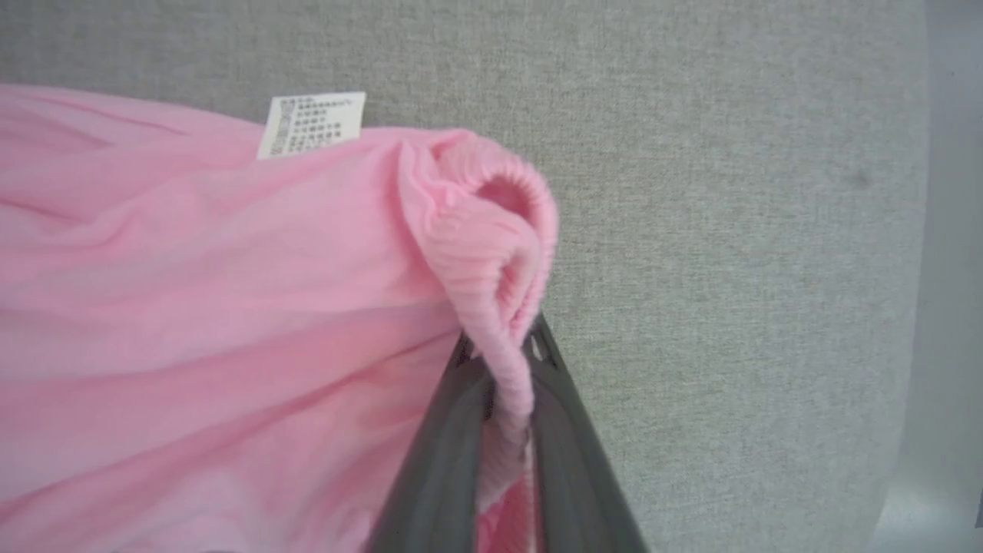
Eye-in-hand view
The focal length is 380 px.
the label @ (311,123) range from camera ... 11.1 centimetres
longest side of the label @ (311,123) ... 2.8 centimetres
